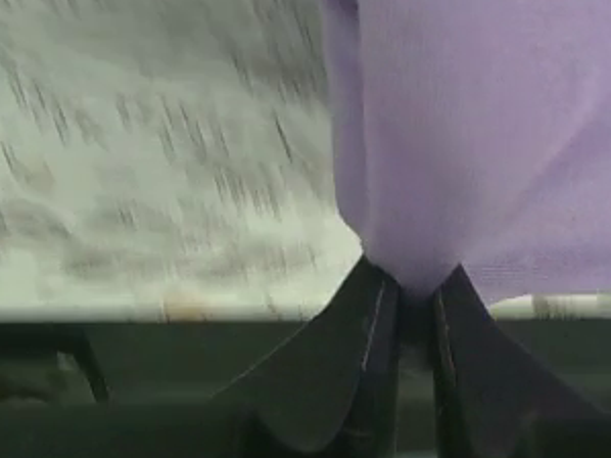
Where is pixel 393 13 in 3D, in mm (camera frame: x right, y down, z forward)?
(13, -32, 117)

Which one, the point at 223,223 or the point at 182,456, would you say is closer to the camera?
the point at 182,456

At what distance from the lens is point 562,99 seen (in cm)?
13.6

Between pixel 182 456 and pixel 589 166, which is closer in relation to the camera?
pixel 182 456

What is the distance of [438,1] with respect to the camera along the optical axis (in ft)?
0.383

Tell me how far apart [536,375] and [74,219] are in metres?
0.140

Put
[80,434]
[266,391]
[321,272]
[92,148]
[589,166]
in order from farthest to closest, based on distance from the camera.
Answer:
[321,272] > [92,148] > [589,166] > [266,391] > [80,434]

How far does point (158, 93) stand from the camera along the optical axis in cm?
16.4

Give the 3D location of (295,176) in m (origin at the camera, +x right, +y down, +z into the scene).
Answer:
(-0.002, -0.012, 0.187)

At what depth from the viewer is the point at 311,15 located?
0.147 metres

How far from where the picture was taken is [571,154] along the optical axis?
14.7 cm

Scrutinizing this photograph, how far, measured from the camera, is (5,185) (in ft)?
0.615

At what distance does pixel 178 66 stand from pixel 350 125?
0.041 meters

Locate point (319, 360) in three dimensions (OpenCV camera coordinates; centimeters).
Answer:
(0.2, 1.5, 9.2)

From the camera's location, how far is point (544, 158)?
14.6 centimetres

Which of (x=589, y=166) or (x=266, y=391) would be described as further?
(x=589, y=166)

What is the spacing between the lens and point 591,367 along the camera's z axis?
0.923 ft

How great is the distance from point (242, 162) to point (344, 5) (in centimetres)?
6.3

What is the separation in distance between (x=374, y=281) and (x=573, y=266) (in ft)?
0.222

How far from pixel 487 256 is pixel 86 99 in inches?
3.38

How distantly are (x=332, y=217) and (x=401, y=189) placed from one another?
0.066 meters

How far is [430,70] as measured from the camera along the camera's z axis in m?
0.124

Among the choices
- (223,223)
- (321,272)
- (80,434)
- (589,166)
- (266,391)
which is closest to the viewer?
(80,434)
